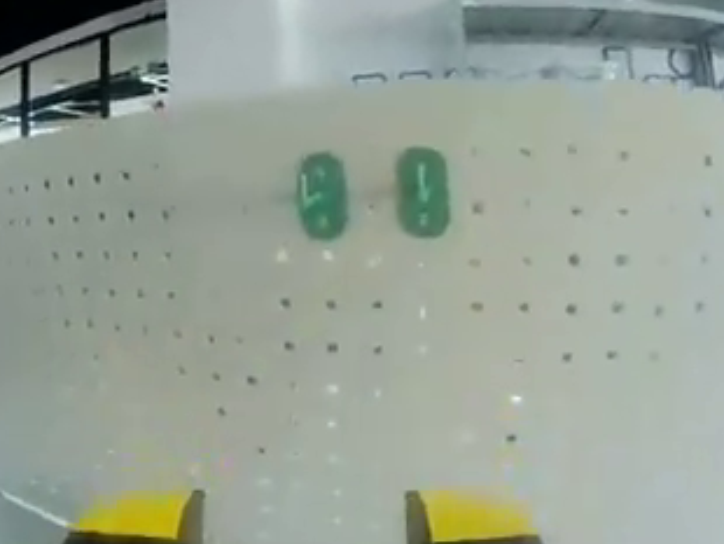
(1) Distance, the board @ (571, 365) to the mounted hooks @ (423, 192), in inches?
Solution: 4.8 inches
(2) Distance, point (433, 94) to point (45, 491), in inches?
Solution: 19.0 inches
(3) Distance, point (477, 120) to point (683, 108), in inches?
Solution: 4.5 inches
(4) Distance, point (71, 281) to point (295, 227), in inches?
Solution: 7.0 inches
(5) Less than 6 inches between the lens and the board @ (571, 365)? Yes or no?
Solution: no
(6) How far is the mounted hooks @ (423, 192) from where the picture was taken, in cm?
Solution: 24.7 centimetres
